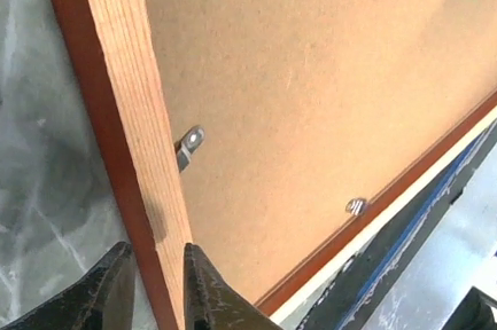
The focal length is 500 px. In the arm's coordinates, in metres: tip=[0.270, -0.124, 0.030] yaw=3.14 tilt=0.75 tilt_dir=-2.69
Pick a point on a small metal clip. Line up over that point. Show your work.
Small metal clip: at (191, 141)
Spot straight below the gripper: (123, 225)
Offset right in the picture ≈ 0.026 m
Offset up in the picture ≈ 0.023 m
Picture right, in the arm's axes = (cos(yaw), sin(yaw)) = (cos(3.14), sin(3.14)) = (-1.000, 0.002)
Picture up, in the arm's axes = (-sin(yaw), cos(yaw)) = (-0.002, -1.000)
Move = offset right × picture right + offset up × picture up = 0.026 × (-1.000, 0.002) + 0.023 × (-0.002, -1.000) = (-0.026, -0.023) m
New position = tip + move = (0.270, -0.124) + (-0.026, -0.023) = (0.244, -0.147) m
Length of the move = √((-0.026)² + (-0.023)²) = 0.035 m
Lined up before the move (within 0.02 m)? 0.035 ≥ 0.02, so no
